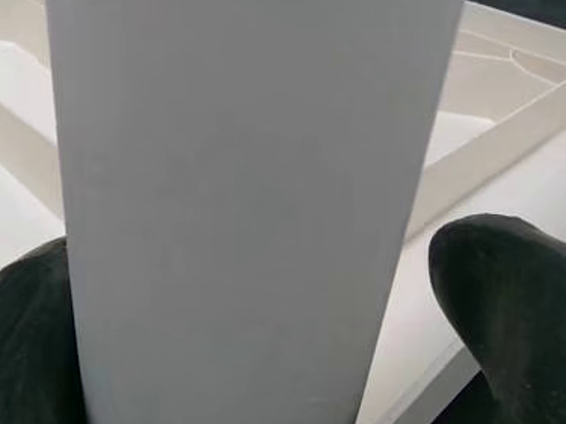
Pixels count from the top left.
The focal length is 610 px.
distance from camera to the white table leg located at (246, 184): 5.4 centimetres
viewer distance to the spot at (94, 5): 5.1 centimetres
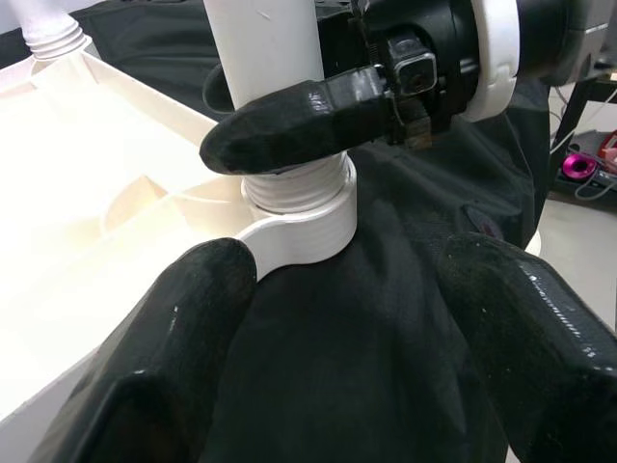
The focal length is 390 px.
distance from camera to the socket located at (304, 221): 18.0 centimetres
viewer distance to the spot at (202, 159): 15.7 centimetres
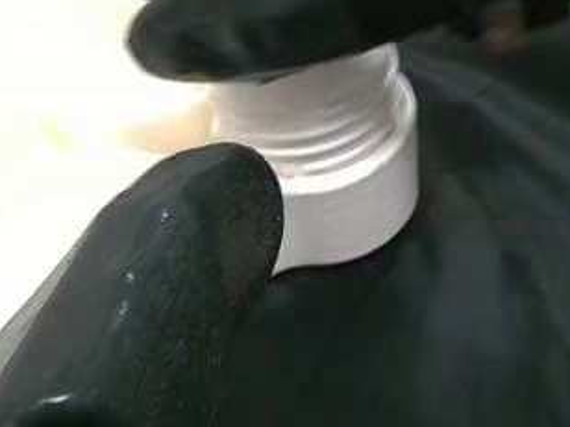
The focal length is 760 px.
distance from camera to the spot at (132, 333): 6.4 centimetres
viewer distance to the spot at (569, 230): 21.2 centimetres
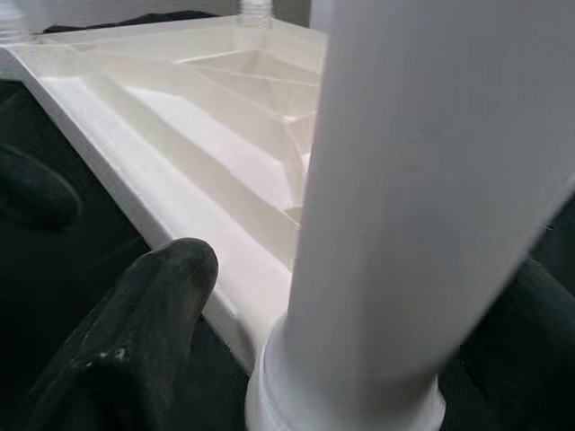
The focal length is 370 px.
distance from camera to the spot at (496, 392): 6.2 centimetres
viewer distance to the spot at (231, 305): 11.5 centimetres
